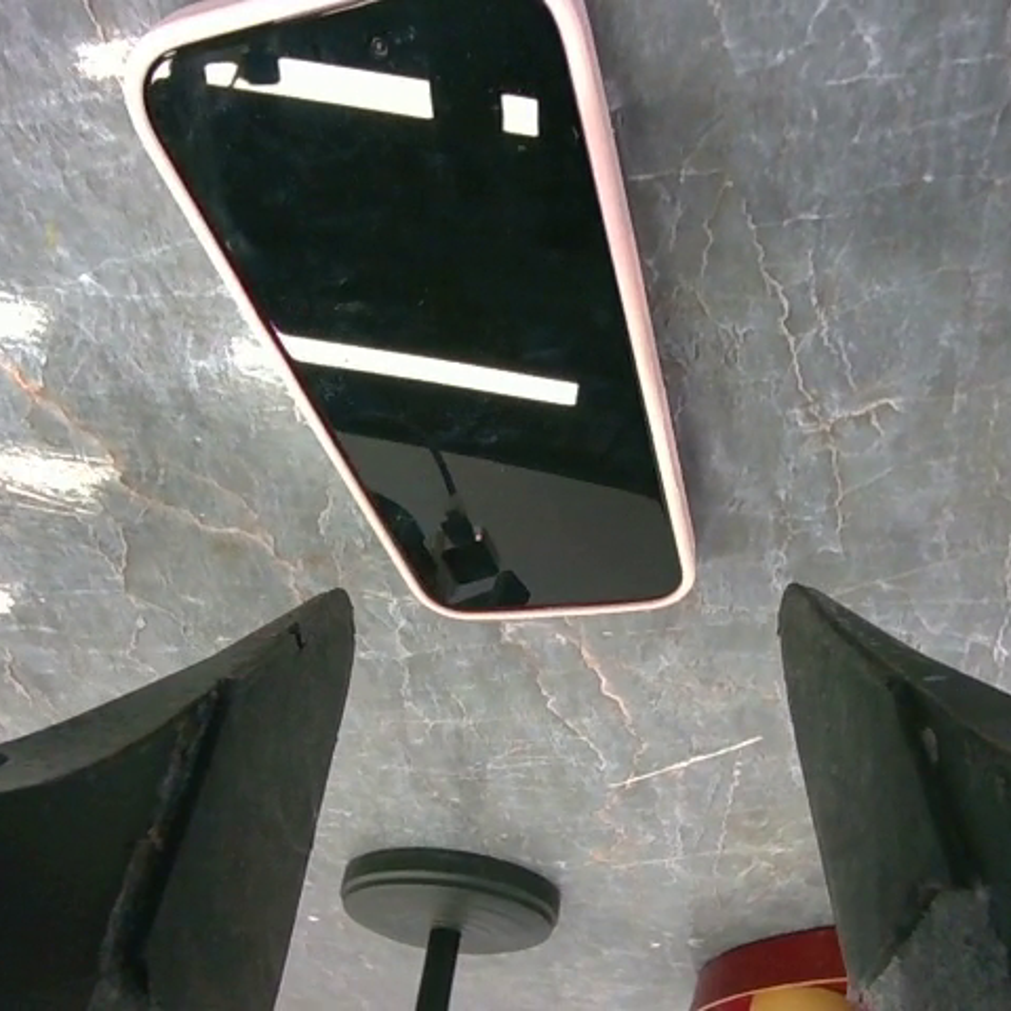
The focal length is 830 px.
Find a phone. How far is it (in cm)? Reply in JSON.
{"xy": [394, 173], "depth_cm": 13.6}
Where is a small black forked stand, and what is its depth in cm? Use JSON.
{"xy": [449, 904], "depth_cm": 38.9}
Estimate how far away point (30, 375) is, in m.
0.191
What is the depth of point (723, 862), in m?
0.371
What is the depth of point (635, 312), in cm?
15.2
